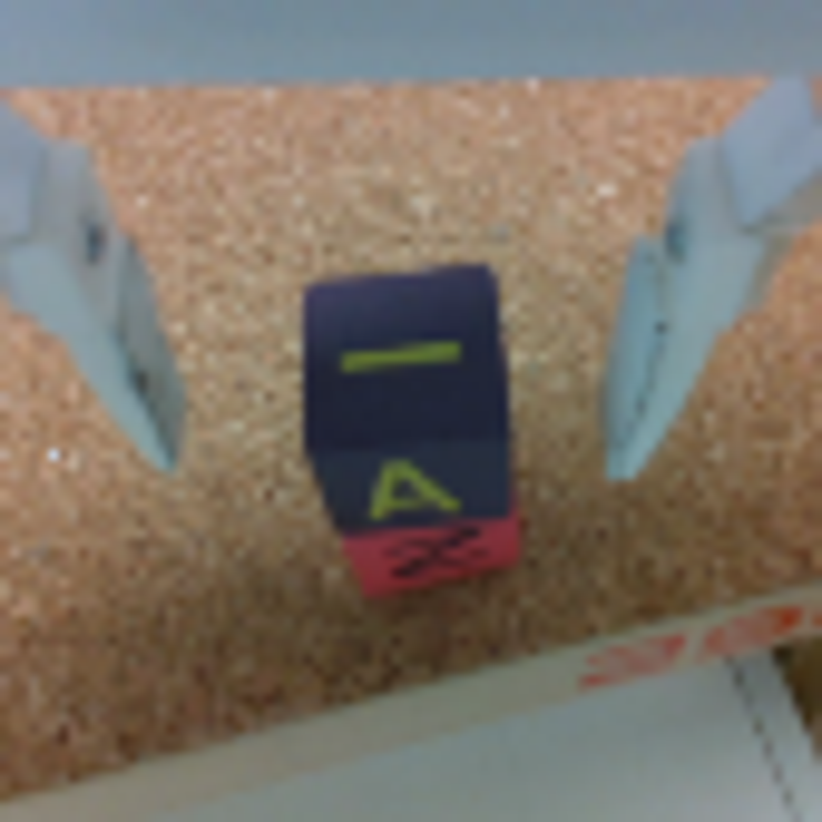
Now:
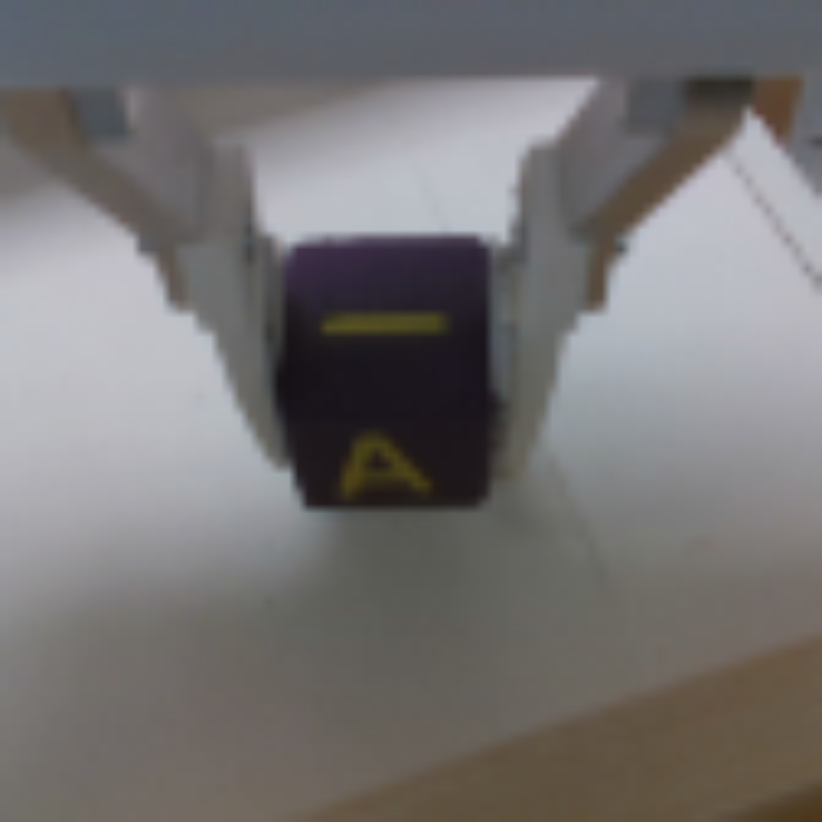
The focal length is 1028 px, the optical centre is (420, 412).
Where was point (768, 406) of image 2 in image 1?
out of view
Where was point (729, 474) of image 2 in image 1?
out of view
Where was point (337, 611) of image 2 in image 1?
out of view
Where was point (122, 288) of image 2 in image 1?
out of view
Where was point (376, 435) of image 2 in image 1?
moved
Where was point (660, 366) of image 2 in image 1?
out of view
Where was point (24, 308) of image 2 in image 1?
out of view
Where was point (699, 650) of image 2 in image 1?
out of view
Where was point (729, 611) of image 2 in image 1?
out of view
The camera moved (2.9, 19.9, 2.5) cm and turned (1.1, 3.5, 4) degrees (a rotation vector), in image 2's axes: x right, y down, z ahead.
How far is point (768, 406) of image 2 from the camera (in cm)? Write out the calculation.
Match in image 1: out of view, so can't triangulate
Estimated depth ~ 21.8 cm
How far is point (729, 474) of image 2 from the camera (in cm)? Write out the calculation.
Match in image 1: out of view, so can't triangulate
Estimated depth ~ 21.1 cm
